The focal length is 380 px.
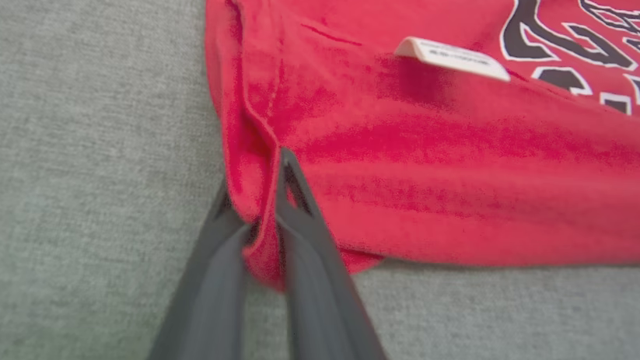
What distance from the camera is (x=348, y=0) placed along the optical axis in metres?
0.162

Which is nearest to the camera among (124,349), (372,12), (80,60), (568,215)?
(124,349)

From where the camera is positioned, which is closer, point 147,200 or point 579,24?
point 147,200

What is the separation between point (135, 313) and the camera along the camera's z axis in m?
0.090

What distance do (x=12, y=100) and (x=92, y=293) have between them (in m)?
0.061

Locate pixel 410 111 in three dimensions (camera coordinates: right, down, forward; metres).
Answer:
(0.030, -0.023, 0.129)

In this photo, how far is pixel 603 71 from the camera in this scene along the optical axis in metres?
0.186

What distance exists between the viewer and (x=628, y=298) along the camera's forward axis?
0.468ft

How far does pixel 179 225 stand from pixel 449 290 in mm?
80

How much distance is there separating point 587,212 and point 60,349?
6.26 inches

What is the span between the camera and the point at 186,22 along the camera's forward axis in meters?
0.130

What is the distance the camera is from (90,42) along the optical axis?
114 millimetres

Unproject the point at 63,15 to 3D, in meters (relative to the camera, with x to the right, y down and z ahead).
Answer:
(-0.087, -0.056, 0.115)

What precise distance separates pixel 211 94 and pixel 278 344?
74mm

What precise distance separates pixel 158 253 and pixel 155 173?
0.88 inches

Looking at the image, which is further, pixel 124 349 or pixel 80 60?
pixel 80 60

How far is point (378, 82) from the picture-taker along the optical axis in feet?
0.420

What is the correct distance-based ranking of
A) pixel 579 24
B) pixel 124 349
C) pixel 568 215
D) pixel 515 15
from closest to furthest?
pixel 124 349 < pixel 568 215 < pixel 515 15 < pixel 579 24

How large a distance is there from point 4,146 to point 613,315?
193mm

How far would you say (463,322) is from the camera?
0.391 feet

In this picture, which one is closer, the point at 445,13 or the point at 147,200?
the point at 147,200

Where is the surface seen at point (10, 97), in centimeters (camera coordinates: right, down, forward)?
(-8.9, -2.3, 9.8)

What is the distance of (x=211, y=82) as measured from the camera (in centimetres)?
11.7
